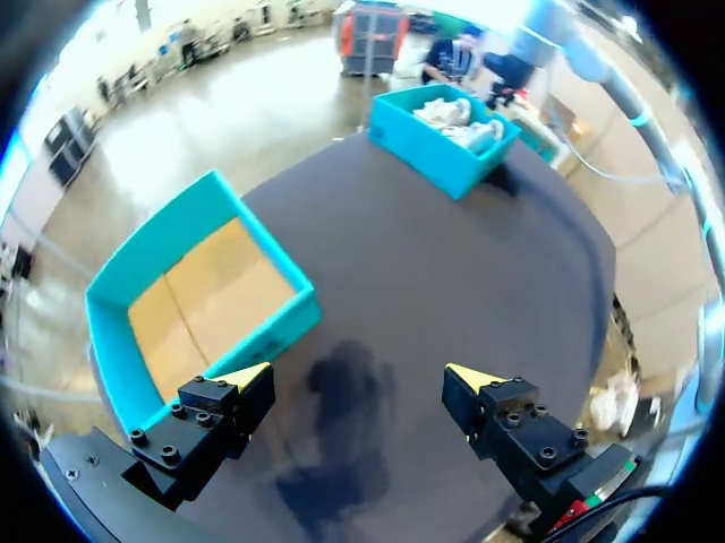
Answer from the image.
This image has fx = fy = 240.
The range from the camera to point (x=325, y=149) is 55.8 centimetres.
The distance of point (x=384, y=289) from point (x=325, y=149) is about 40.0 centimetres.
Straight-line distance, point (x=435, y=402) to point (x=210, y=337): 40.7 centimetres.
Point (x=432, y=386) and point (x=544, y=266) sit about 43.0 centimetres from each other.
The range offset of point (x=544, y=266) beyond point (x=376, y=362) is 11.0 centimetres.
Point (x=435, y=402) lies at roughly 35.4 centimetres from the camera.
Relative to the camera, point (x=210, y=337) sits at a depth of 35.4 centimetres.
Measured from the camera, point (x=432, y=386) is 36.5 centimetres away.
